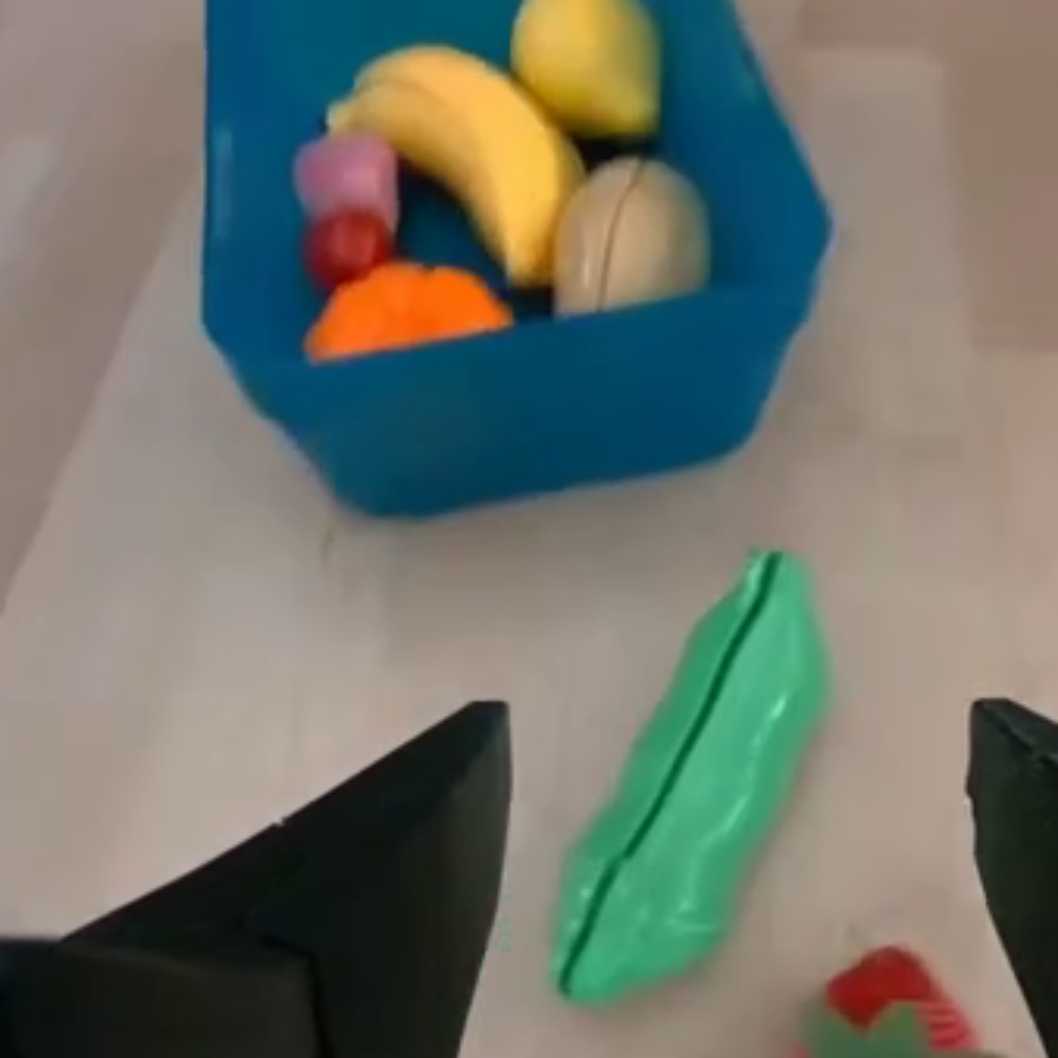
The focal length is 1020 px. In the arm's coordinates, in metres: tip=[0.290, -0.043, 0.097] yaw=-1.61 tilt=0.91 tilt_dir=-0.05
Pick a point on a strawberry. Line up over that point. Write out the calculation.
Strawberry: at (893, 1028)
Where the gripper would land: (673, 927)
Error right in the image ≈ 0.035 m
Error up in the image ≈ -0.017 m
Image right, in the arm's axes = (cos(yaw), sin(yaw)) = (cos(-1.61), sin(-1.61)) = (-0.039, -0.999)
Image up, in the arm's axes = (-sin(yaw), cos(yaw)) = (0.999, -0.039)
Move = error right · image right + error up · image up = 0.035 · (-0.039, -0.999) + (-0.017) · (0.999, -0.039) = (-0.018, -0.034) m
New position = tip + move = (0.290, -0.043) + (-0.018, -0.034) = (0.272, -0.077) m
Distance to move = √((-0.018)² + (-0.034)²) = 0.038 m
Lined up before moving (within 0.02 m)? 0.038 ≥ 0.02, so no
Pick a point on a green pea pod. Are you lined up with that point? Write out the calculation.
Green pea pod: at (693, 780)
Where the gripper would land: (673, 927)
Error right in the image ≈ 0.004 m
Error up in the image ≈ 0.025 m
Image right, in the arm's axes = (cos(yaw), sin(yaw)) = (cos(-1.61), sin(-1.61)) = (-0.039, -0.999)
Image up, in the arm's axes = (-sin(yaw), cos(yaw)) = (0.999, -0.039)
Move = error right · image right + error up · image up = 0.004 · (-0.039, -0.999) + 0.025 · (0.999, -0.039) = (0.025, -0.005) m
New position = tip + move = (0.290, -0.043) + (0.025, -0.005) = (0.315, -0.048) m
Distance to move = √(0.025² + (-0.005)²) = 0.025 m
Lined up (within 0.02 m)? 0.025 ≥ 0.02, so no
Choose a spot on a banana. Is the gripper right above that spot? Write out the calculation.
Banana: at (471, 142)
Where the gripper would land: (673, 927)
Error right in the image ≈ -0.050 m
Error up in the image ≈ 0.198 m
Image right, in the arm's axes = (cos(yaw), sin(yaw)) = (cos(-1.61), sin(-1.61)) = (-0.039, -0.999)
Image up, in the arm's axes = (-sin(yaw), cos(yaw)) = (0.999, -0.039)
Move = error right · image right + error up · image up = -0.050 · (-0.039, -0.999) + 0.198 · (0.999, -0.039) = (0.200, 0.042) m
New position = tip + move = (0.290, -0.043) + (0.200, 0.042) = (0.490, -0.001) m
Distance to move = √(0.200² + 0.042²) = 0.204 m
Lined up (within 0.02 m)? 0.204 ≥ 0.02, so no
